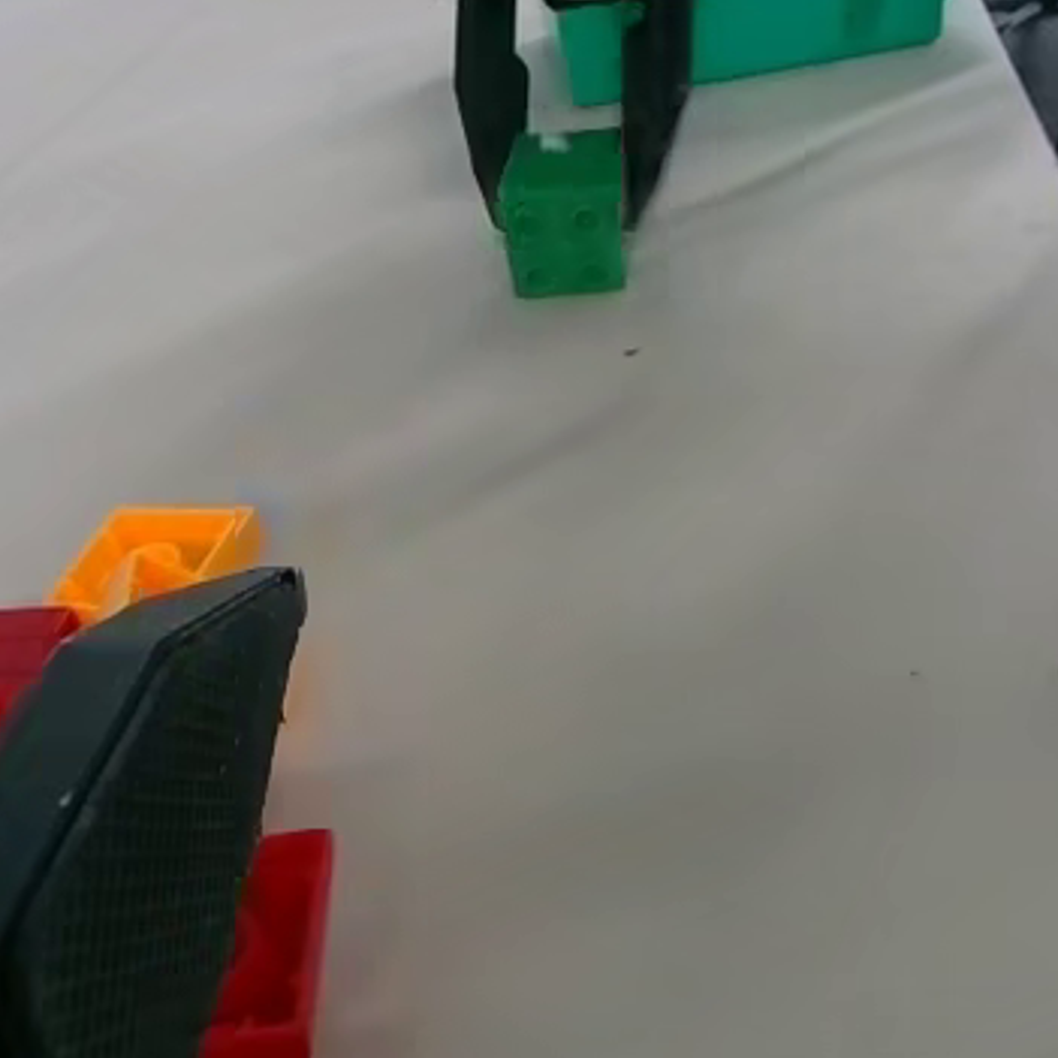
[INFO] width (the block): 1.3 inches.
[INFO] the block depth value: 12.7 inches.
